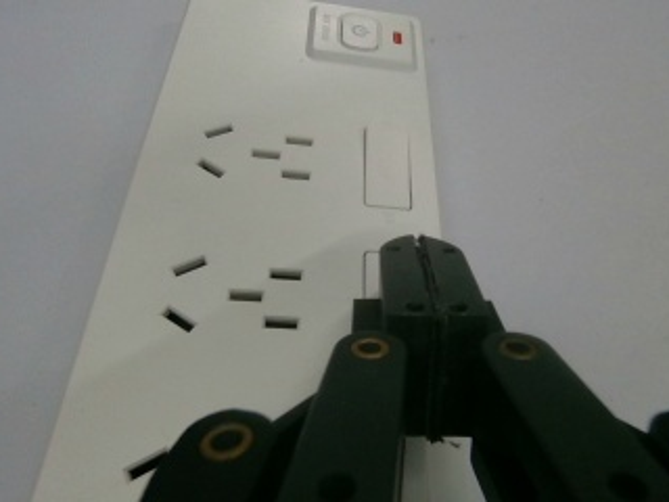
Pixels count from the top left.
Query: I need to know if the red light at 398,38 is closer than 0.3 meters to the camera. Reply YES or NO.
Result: YES
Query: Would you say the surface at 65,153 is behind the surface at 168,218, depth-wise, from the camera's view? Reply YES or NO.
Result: YES
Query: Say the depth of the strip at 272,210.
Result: approx. 0.123 meters
